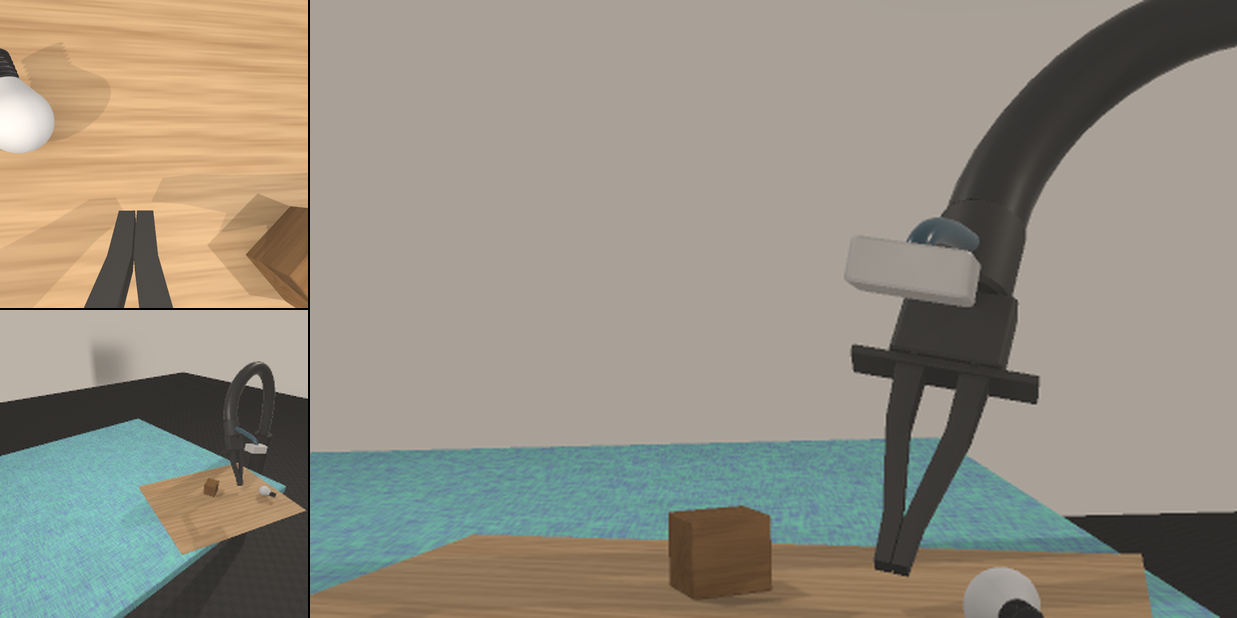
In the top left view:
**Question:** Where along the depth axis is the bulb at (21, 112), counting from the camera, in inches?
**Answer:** 4.7 inches

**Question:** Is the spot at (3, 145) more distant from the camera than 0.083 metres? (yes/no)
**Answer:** Yes

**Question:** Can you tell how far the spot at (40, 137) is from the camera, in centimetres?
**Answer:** 12.9 centimetres

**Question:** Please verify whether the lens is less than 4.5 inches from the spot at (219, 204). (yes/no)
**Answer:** No

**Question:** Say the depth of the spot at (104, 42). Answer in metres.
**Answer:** 0.167 metres

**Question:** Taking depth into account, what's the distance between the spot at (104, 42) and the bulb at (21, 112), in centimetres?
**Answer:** 7.7 centimetres

